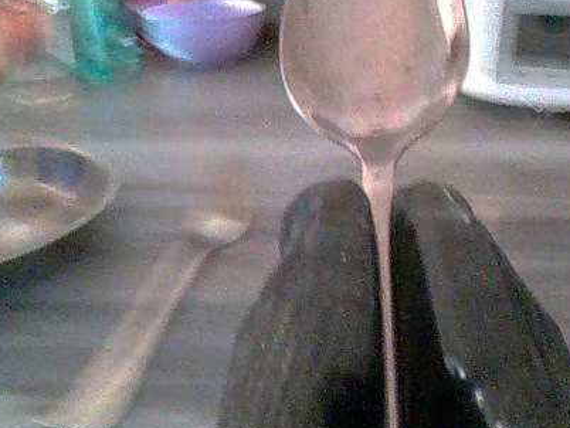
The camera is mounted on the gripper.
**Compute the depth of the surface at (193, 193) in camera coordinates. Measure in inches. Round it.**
14 in

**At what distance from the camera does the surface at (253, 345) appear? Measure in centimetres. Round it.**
6 cm

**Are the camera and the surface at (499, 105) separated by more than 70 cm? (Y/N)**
N

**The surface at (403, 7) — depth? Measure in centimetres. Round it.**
12 cm

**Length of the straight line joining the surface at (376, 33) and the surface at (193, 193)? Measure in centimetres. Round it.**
27 cm

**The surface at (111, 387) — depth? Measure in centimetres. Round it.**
23 cm

